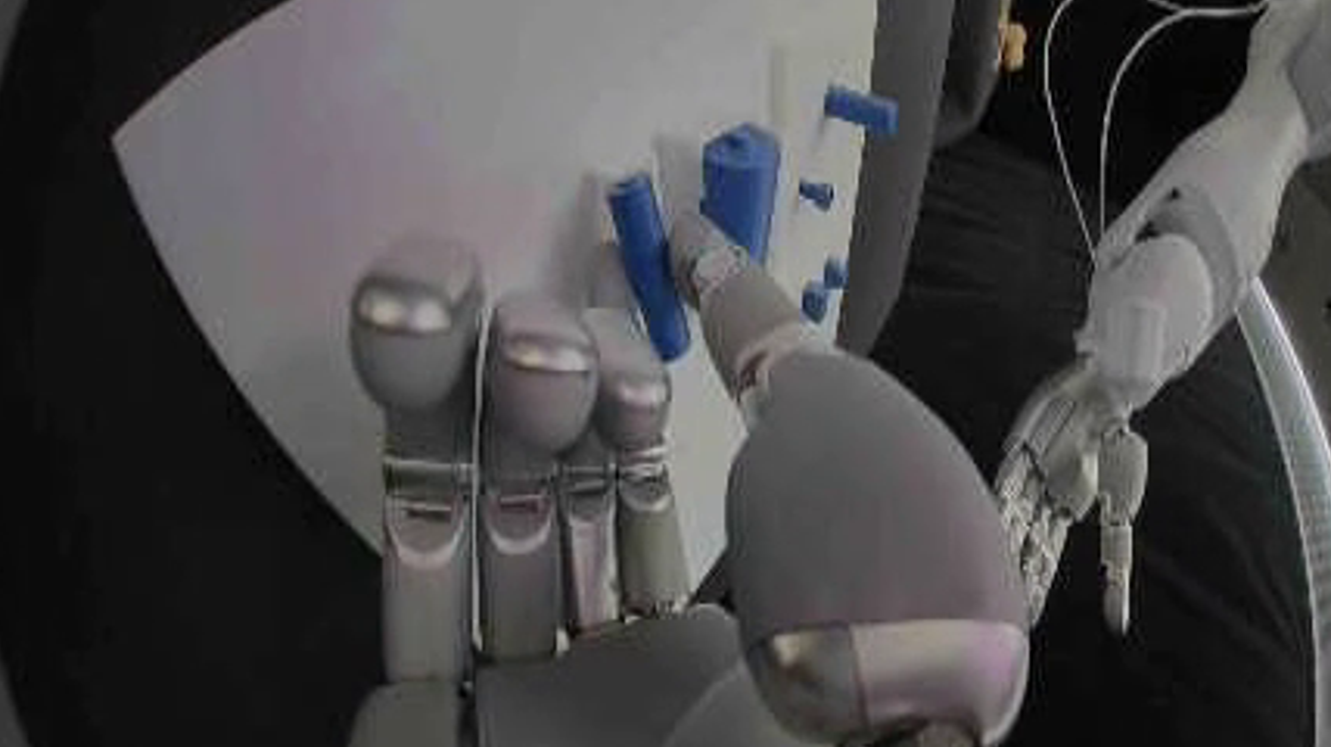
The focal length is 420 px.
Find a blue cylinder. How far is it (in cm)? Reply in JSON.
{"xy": [744, 160], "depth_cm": 14.3}
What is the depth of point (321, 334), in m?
0.08
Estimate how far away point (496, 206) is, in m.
0.11
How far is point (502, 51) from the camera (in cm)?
9.5
